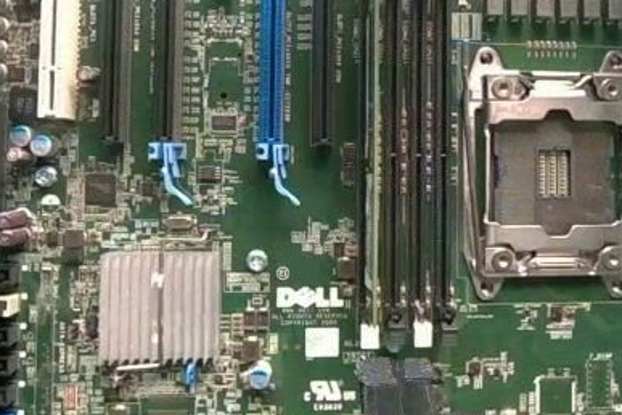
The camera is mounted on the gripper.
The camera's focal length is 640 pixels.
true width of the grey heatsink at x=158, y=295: 4.5 centimetres
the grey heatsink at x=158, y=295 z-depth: 24.6 centimetres
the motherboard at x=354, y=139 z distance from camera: 26.3 centimetres
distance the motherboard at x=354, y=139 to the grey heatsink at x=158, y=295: 9.9 centimetres
